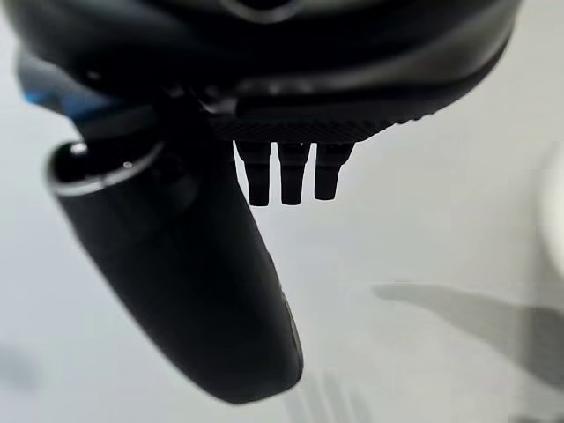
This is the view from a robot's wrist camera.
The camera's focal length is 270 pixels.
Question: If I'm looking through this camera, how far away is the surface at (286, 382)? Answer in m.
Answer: 0.100 meters

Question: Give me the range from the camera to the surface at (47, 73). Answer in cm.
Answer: 5.5 centimeters

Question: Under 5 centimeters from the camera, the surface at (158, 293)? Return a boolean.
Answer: false

